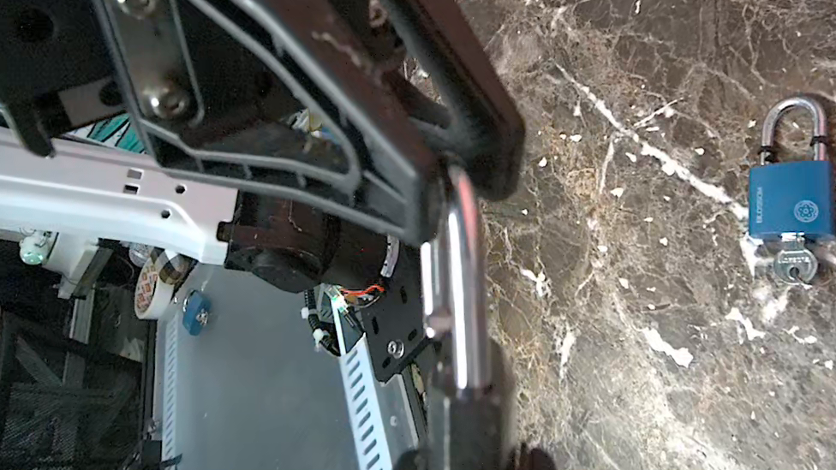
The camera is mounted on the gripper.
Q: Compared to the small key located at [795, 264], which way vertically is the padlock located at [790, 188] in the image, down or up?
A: Up.
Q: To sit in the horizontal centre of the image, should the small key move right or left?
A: Left.
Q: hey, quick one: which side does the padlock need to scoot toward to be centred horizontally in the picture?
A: Left.
